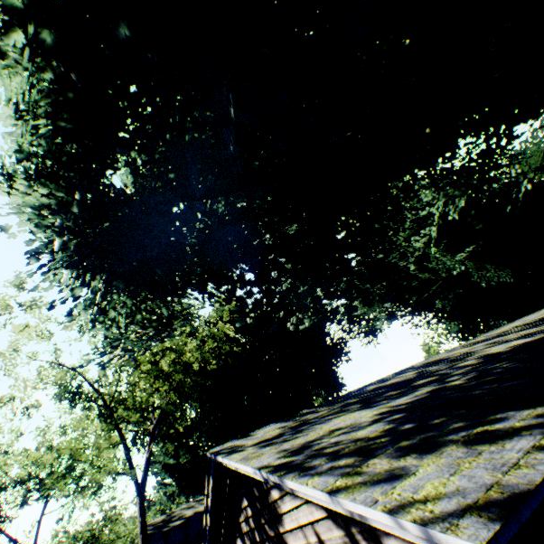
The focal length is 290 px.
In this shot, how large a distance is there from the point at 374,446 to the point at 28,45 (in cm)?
885

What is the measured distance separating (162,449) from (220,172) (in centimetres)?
4096

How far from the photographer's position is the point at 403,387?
714 centimetres

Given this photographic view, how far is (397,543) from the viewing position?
9.71ft

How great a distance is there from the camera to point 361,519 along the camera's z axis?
2604 millimetres

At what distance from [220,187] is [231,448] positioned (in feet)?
24.5

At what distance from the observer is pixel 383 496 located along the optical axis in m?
2.45

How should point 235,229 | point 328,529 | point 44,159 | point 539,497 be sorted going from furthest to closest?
point 235,229 → point 44,159 → point 328,529 → point 539,497

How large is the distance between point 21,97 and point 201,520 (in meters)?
56.8

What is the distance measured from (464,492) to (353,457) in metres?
1.61

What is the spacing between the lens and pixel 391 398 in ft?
20.4

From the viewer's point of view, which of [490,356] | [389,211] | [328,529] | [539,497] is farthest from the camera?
[389,211]

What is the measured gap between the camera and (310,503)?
4.35 meters

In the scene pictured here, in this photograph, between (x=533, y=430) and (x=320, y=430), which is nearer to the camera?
(x=533, y=430)

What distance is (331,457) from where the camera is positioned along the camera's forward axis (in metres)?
3.83

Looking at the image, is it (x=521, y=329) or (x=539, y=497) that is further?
(x=521, y=329)

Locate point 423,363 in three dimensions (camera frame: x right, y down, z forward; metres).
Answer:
(5.44, 3.29, 10.40)

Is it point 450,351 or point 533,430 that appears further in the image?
point 450,351

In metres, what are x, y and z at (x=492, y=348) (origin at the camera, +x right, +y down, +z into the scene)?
(6.58, 2.27, 8.61)

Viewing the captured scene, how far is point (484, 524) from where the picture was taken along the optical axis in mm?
1761

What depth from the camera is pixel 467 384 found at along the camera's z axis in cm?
531

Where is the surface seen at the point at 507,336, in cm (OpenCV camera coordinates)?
(830, 227, 1019)

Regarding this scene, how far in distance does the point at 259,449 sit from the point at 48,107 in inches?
329
